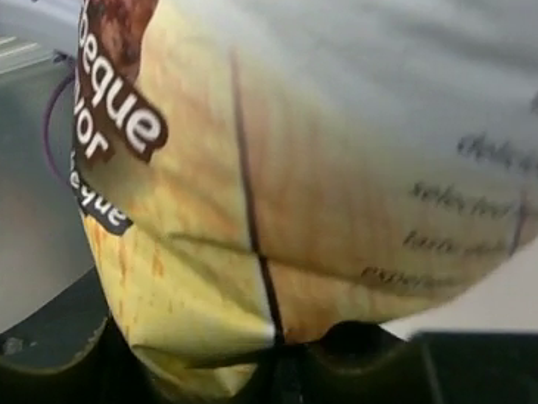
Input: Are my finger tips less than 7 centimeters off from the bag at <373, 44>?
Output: no
